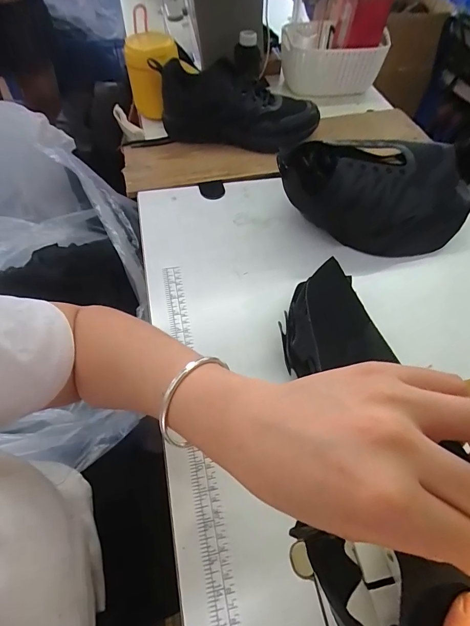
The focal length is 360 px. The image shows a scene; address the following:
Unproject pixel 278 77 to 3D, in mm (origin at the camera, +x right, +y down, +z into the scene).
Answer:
(100, -543, 838)

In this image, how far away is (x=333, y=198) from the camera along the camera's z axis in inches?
18.23

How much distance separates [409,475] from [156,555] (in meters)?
0.473

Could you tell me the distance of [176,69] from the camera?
617mm

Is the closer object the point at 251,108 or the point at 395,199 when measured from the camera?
the point at 395,199

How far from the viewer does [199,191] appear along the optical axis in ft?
1.919

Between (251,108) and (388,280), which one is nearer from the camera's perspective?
(388,280)

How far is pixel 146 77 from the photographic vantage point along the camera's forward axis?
27.95 inches

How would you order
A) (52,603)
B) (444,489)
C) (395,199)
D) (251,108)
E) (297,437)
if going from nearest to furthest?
(444,489) < (297,437) < (52,603) < (395,199) < (251,108)

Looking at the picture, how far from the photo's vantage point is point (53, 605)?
24.5 cm

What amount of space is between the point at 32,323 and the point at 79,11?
61.42 inches

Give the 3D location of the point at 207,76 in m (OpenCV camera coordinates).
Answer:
(-0.047, -0.410, 0.631)

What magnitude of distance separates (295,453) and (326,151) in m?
0.416

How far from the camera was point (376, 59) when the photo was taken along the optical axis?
726mm

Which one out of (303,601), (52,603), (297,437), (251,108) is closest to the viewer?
(297,437)

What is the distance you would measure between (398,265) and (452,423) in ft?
1.301

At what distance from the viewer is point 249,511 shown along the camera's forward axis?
0.338 meters

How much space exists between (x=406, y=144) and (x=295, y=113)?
20.0 cm

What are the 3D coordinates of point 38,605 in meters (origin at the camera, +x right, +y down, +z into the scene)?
(-0.123, 0.184, 0.229)

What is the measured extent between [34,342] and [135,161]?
0.488 meters

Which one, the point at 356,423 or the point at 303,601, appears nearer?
the point at 356,423

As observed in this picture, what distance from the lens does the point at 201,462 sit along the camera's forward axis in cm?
35.9

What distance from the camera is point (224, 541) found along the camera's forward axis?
0.324m
